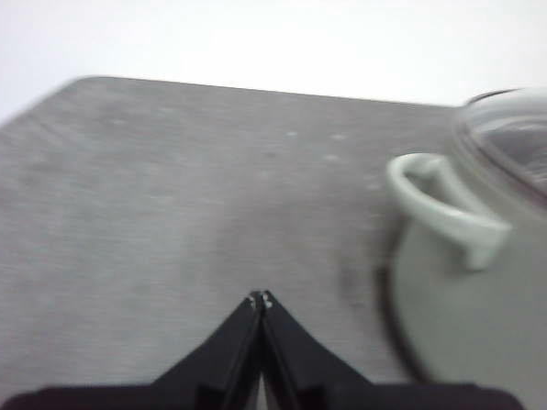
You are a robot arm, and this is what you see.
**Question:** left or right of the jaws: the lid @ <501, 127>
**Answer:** right

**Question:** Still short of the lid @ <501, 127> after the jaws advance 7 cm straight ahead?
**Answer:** yes

